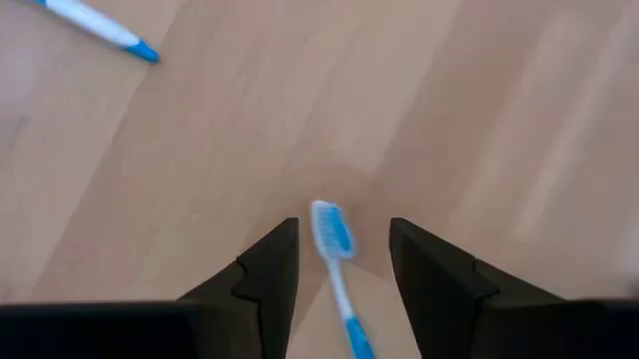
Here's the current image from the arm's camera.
Query: How far must the arm move sideways so the gripper is aligned with the toothbrush at pixel (x=329, y=228) (centimeters)?
Result: 0.4 centimetres left
Query: Forward distance along the tool axis, fingertips to the toothbrush at pixel (x=329, y=228)?
Options: 12.9 centimetres | 6.4 centimetres | 26.0 centimetres | 3.2 centimetres
Result: 6.4 centimetres
